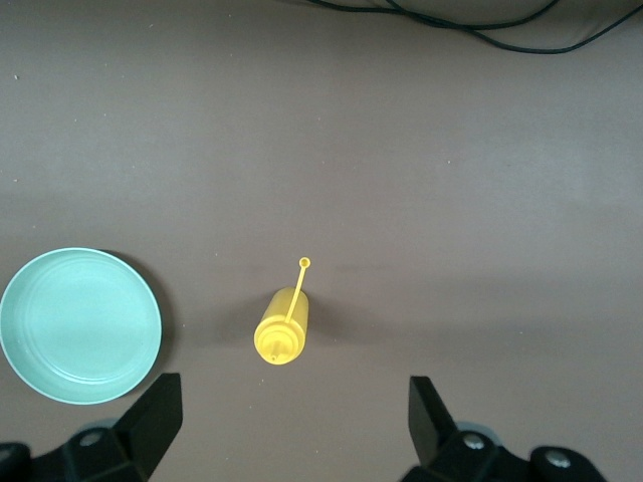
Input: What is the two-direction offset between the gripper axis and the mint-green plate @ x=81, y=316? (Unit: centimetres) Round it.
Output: The gripper should go 30 centimetres to the left and 7 centimetres down.
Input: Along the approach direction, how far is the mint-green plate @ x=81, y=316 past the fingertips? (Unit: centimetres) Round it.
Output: 33 centimetres along the approach axis.
